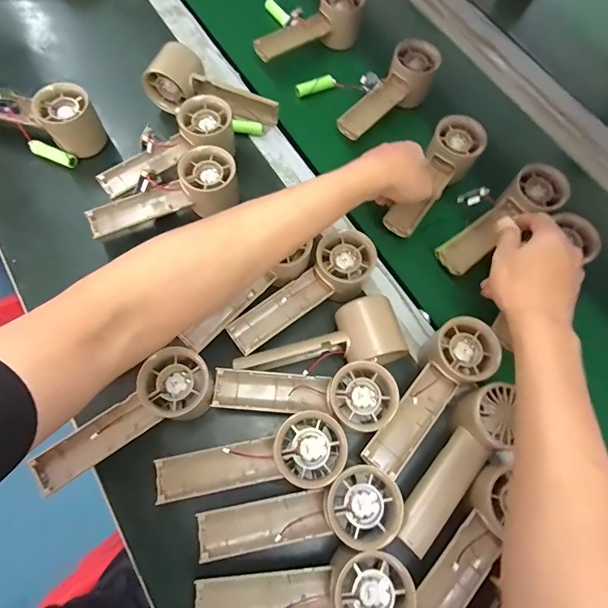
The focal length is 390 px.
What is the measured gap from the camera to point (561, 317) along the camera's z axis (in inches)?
11.24

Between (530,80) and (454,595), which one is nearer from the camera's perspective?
(454,595)

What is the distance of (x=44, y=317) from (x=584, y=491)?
1.046 ft

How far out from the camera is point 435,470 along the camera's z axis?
1.086 feet

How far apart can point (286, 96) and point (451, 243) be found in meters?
0.296

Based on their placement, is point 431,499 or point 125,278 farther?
point 431,499

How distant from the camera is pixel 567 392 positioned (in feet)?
0.848

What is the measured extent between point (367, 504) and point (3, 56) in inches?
26.91

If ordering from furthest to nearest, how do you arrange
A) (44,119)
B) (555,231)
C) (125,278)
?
(44,119)
(555,231)
(125,278)

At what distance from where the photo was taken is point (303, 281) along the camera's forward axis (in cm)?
38.4

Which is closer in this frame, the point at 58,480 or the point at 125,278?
the point at 125,278

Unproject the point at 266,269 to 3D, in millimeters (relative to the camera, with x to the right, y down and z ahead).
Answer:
(-29, -27, 305)

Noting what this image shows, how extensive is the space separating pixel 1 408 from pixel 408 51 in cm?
54.9

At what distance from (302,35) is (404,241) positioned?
30.9cm

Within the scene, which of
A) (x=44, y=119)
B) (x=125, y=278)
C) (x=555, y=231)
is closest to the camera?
(x=125, y=278)

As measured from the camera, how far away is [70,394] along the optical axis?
0.219 metres

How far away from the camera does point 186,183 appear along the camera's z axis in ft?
1.320

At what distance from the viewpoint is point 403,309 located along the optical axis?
1.352 feet

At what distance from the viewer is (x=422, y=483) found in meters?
0.329

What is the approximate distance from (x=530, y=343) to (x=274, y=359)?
0.206m

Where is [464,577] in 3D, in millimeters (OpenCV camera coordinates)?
(126, 214, 305)

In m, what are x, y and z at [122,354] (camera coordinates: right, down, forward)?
(-0.115, 0.032, 0.247)

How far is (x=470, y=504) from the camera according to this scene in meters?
0.323
